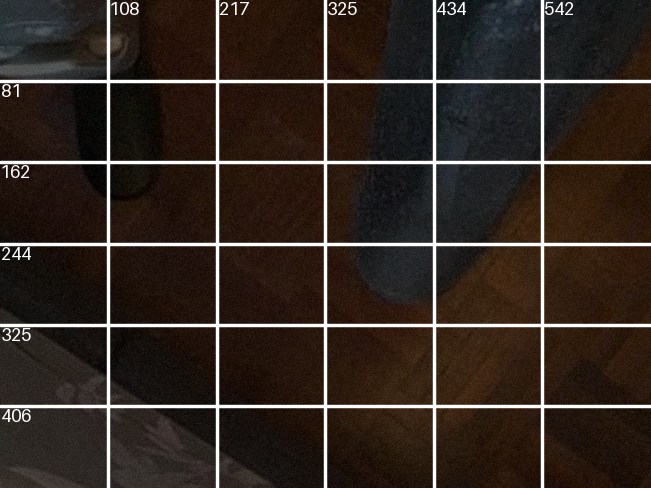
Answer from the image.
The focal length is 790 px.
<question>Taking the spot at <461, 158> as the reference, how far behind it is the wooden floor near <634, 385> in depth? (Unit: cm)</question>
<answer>Something like 71.9 centimeters.</answer>
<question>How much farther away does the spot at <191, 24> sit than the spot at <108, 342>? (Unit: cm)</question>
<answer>17.3 centimeters farther.</answer>
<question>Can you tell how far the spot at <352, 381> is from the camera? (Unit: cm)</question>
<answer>72.6 centimeters.</answer>
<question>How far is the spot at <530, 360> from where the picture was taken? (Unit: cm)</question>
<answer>Roughly 76.2 centimeters from the viewpoint.</answer>
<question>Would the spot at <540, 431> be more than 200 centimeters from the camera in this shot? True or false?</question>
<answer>false</answer>
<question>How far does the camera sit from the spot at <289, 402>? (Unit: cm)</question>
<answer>About 71.4 centimeters from the camera.</answer>
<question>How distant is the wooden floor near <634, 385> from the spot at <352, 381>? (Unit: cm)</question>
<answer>Estimated: 28.0 centimeters.</answer>
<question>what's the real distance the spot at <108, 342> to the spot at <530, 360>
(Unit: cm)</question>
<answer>That's roughly 42.2 centimeters.</answer>
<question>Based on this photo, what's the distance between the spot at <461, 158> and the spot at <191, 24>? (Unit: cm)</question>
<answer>Approximately 66.3 centimeters.</answer>
